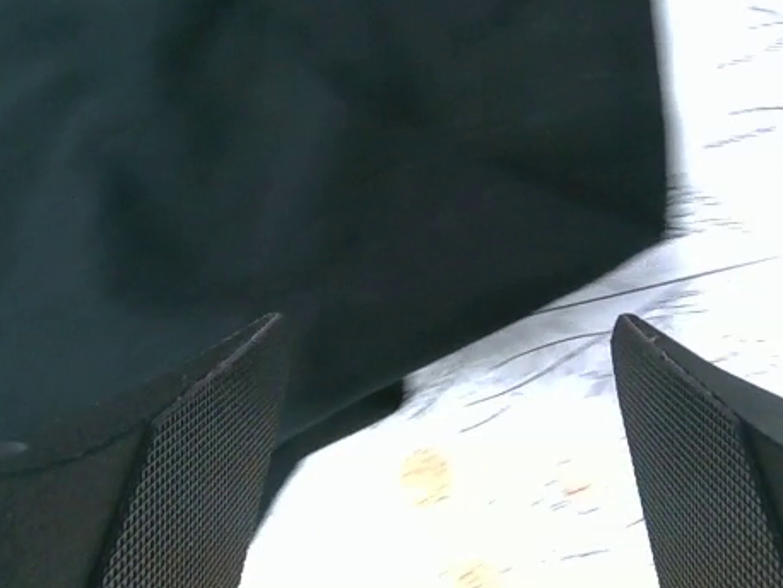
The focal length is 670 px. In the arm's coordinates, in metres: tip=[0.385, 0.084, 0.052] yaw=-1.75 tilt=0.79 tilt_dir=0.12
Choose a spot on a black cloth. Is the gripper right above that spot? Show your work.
Black cloth: pixel (323, 76)
Going straight down, the gripper lands at: (490, 298)
Gap right in the image ≈ -0.049 m
Gap up in the image ≈ 0.062 m
Image right, in the arm's axes = (cos(yaw), sin(yaw)) = (cos(-1.75), sin(-1.75)) = (-0.178, -0.984)
Image up, in the arm's axes = (-sin(yaw), cos(yaw)) = (0.984, -0.178)
Move = gap right * image right + gap up * image up = -0.049 * (-0.178, -0.984) + 0.062 * (0.984, -0.178) = (0.070, 0.037) m
Target = tip + move = (0.385, 0.084) + (0.070, 0.037) = (0.455, 0.121) m
Length of the move = sqrt(0.070^2 + 0.037^2) = 0.079 m
Lined up (within 0.02 m)? 0.079 >= 0.02, so no
